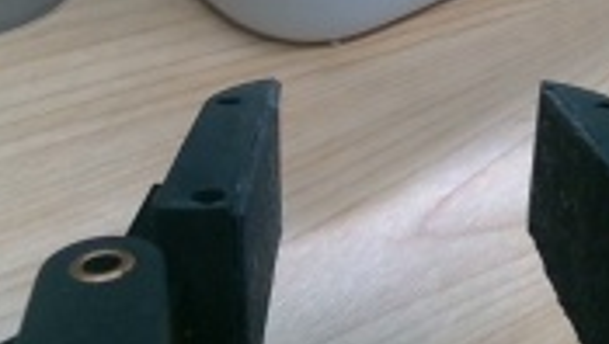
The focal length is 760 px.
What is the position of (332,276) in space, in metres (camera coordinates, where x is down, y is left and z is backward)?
(0.019, -0.005, -0.141)

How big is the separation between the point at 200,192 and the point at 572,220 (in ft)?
0.146

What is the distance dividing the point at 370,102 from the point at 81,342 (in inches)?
4.56

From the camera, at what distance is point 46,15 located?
17.3cm

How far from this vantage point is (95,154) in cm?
15.1

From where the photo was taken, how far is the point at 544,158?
0.098 m

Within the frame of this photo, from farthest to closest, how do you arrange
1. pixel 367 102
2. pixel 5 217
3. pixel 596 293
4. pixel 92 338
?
pixel 367 102
pixel 5 217
pixel 596 293
pixel 92 338

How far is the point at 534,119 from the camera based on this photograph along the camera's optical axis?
172 millimetres

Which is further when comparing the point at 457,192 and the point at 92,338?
the point at 457,192

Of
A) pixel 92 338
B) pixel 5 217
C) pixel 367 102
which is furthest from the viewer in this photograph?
pixel 367 102

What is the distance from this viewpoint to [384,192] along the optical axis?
0.504 ft

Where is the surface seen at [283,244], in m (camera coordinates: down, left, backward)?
(0.013, 0.004, -0.144)

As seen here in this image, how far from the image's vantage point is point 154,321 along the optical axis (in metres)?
0.063

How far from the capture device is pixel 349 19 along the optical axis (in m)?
0.170

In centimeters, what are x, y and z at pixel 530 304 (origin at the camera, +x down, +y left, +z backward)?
(2.5, -4.2, -14.2)

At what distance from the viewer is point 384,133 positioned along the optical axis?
0.537ft

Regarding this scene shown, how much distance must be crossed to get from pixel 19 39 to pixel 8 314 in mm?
66

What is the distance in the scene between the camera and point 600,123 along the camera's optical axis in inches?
3.43

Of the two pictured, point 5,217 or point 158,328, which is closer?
point 158,328

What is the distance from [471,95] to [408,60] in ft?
0.056

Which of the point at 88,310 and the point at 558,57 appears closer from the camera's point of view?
the point at 88,310
